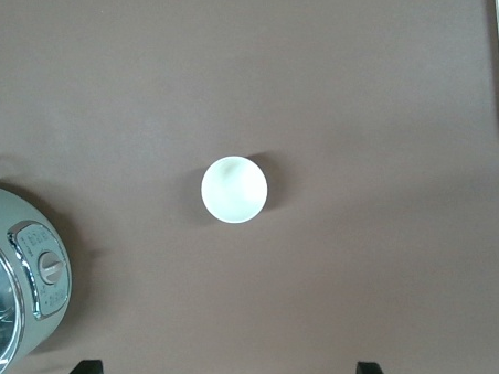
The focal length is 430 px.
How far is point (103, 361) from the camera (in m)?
0.641
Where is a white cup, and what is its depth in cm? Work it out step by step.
Location: (234, 185)
Opposite edges: (201, 190), (266, 190)
Span in the image = 266 - 201 = 65 px
True span ~ 8.0 cm
Depth = focal length * true span / span in the image = 430 * 8.0 / 65 = 52.9 cm
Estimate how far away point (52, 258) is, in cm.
53.7
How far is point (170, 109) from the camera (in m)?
0.559
